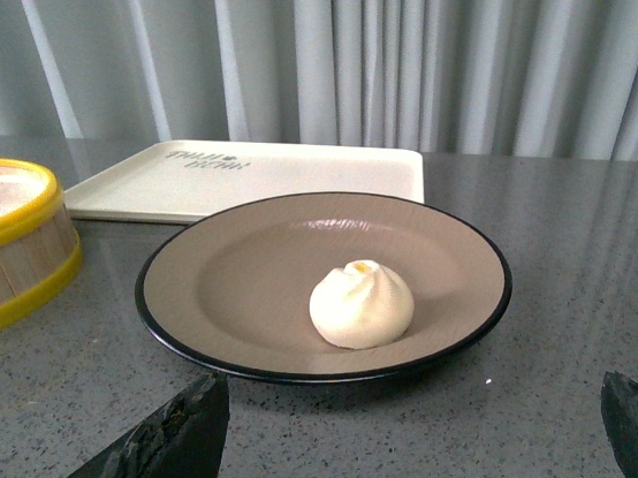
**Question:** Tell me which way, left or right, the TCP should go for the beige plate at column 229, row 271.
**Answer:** Left.

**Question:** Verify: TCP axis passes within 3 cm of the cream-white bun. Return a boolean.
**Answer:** False

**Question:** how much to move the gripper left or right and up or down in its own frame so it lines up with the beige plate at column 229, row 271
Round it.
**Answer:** Left 11 cm; down 8 cm.

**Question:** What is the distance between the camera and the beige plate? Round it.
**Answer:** 32 cm.

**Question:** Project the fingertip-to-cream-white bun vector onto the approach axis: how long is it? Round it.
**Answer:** 12 cm.

